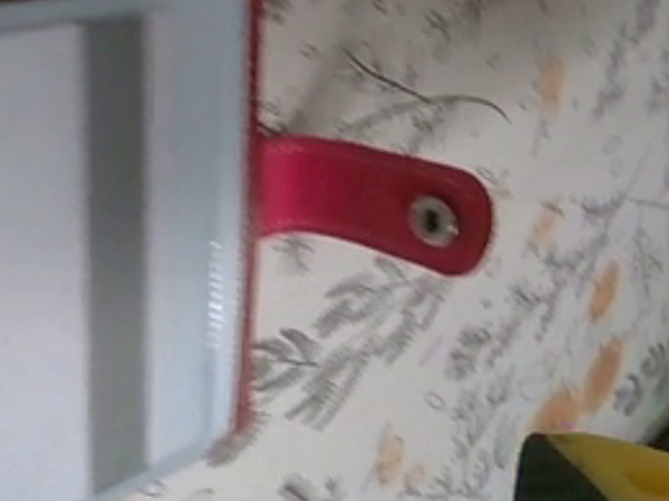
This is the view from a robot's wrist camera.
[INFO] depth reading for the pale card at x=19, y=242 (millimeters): 152
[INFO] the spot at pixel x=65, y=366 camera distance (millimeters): 168
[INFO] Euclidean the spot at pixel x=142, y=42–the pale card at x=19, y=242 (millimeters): 38
